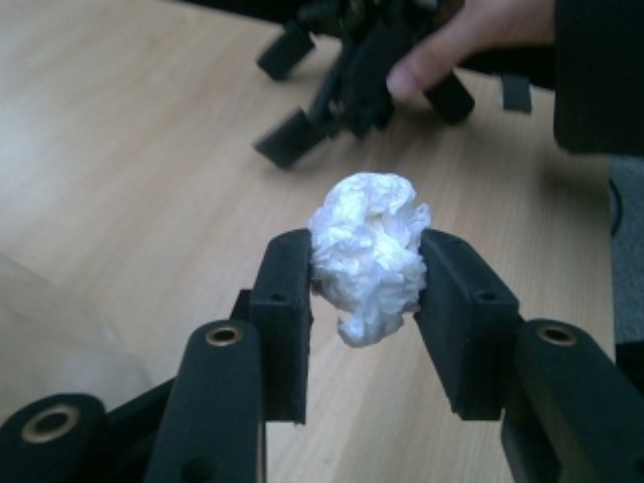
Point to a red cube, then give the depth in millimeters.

This photo doesn't show any red cube.

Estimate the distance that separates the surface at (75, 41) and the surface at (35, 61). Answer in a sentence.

Measured in 3D, the distance from the surface at (75, 41) to the surface at (35, 61) is 37 millimeters.

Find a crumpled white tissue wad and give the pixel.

(367, 252)

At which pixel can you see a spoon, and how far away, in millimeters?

This photo doesn't show any spoon.

